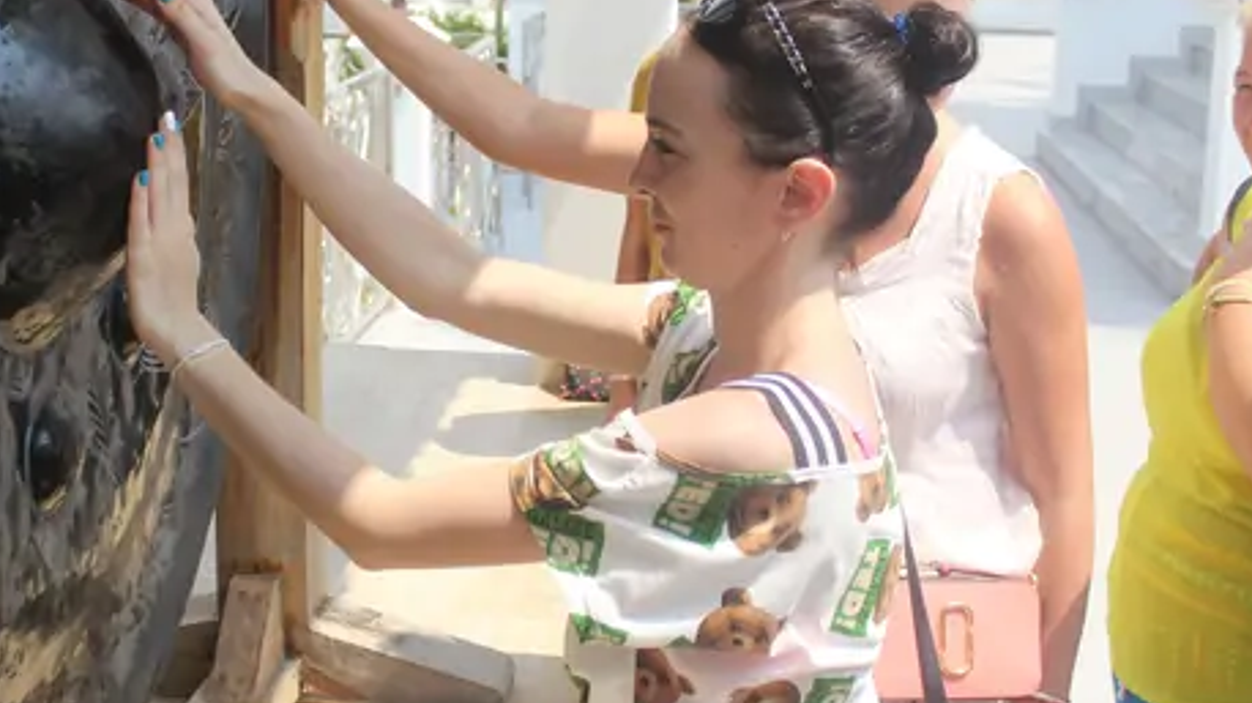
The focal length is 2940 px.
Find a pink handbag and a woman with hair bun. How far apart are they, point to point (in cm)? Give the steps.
Pink handbag: at (971, 638), depth: about 245.8 cm
Woman with hair bun: at (911, 313), depth: about 246.9 cm
Difference across the image: about 27.6 cm
Depth difference = 246.9 - 245.8 = 1.1 cm
Distance = sqrt(difference across the image^2 + depth difference^2) = sqrt(27.6^2 + 1.1^2) = 27.6 cm
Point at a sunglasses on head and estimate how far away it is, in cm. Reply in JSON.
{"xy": [788, 47], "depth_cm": 202.7}
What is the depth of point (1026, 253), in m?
2.44
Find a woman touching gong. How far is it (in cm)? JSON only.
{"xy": [679, 477], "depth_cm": 197.5}
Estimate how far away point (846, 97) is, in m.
2.04
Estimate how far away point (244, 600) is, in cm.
323.6
